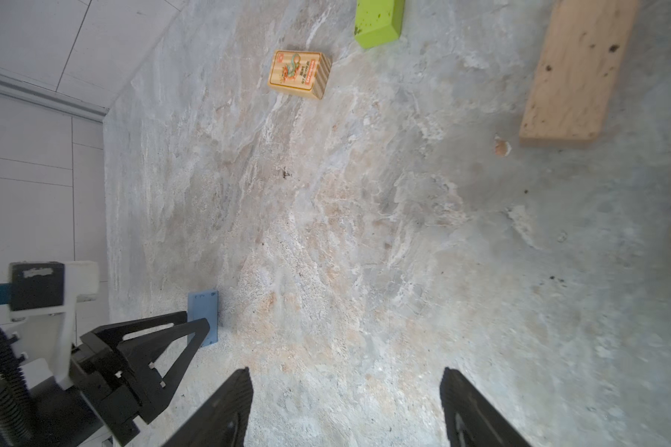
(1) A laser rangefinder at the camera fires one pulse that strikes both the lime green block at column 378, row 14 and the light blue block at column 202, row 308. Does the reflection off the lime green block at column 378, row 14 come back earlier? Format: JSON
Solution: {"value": "yes"}
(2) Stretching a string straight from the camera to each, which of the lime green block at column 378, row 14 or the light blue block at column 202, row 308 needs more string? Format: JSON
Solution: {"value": "the light blue block"}
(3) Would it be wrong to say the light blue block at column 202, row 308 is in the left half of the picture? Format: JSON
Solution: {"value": "no"}
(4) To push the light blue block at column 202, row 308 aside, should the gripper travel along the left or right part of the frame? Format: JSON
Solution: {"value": "left"}
